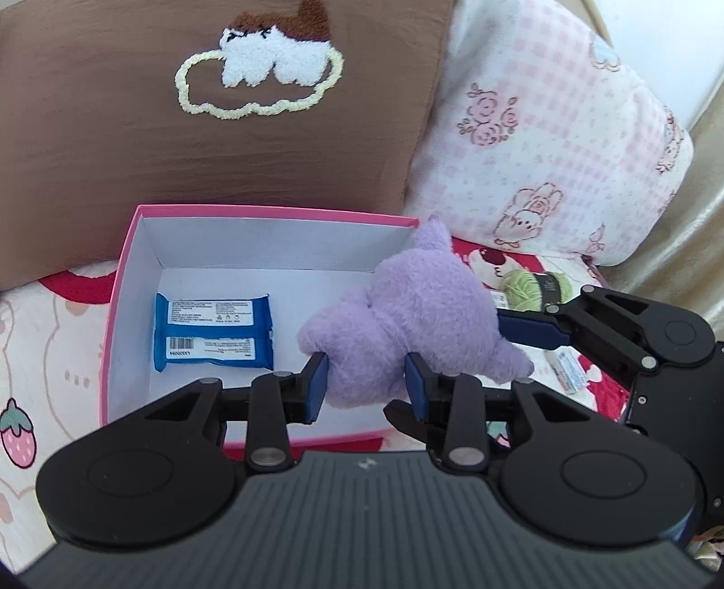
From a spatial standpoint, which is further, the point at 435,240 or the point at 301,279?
the point at 301,279

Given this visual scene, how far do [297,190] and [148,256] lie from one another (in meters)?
0.173

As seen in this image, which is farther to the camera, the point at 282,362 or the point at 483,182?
the point at 483,182

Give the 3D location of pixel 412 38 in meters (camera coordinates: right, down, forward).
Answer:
(0.047, -0.235, 0.267)

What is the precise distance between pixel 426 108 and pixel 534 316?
275mm

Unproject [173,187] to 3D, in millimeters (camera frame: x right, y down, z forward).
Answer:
(-186, -90, 283)

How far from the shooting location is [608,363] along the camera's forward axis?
12.1 centimetres

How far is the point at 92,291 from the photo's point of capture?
0.301 m

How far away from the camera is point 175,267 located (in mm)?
349

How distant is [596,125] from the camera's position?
1.194 feet

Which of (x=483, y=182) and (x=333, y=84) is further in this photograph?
(x=483, y=182)

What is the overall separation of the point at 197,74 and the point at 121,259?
0.577 ft

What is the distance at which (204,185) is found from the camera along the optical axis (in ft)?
0.969

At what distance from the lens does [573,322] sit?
0.143 m

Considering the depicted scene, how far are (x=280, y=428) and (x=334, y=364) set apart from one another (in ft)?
0.262

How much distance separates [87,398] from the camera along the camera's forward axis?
246 millimetres

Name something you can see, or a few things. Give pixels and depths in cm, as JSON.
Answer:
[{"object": "purple plush toy", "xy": [407, 312], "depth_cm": 15.9}, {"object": "pink box", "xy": [126, 271], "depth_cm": 24.1}, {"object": "blue wipes pack", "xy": [212, 330], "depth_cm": 31.1}]

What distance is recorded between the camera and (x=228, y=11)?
21.6 cm
